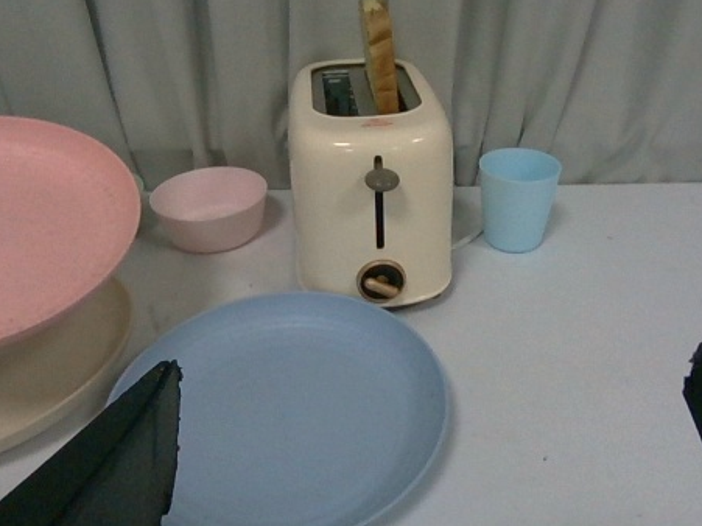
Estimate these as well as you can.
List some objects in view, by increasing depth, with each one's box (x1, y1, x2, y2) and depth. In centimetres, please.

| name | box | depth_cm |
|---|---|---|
| cream toaster | [288, 59, 453, 307] | 46.2 |
| light blue cup | [479, 148, 562, 252] | 56.4 |
| pink bowl | [149, 167, 268, 254] | 68.1 |

